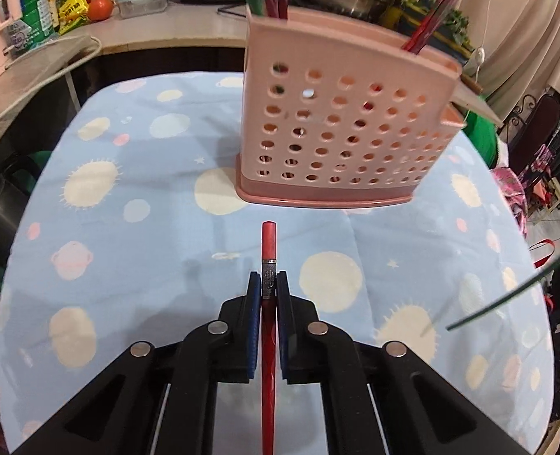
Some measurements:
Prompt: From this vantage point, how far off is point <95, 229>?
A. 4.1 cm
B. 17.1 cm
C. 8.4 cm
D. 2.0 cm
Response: B

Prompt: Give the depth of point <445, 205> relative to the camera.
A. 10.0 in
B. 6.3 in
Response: A

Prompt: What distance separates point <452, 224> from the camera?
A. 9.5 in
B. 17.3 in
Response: A

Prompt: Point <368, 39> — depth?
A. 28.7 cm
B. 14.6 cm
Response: B

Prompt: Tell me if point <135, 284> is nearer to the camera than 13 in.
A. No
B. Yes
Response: B

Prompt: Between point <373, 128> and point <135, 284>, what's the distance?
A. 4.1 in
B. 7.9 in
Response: B

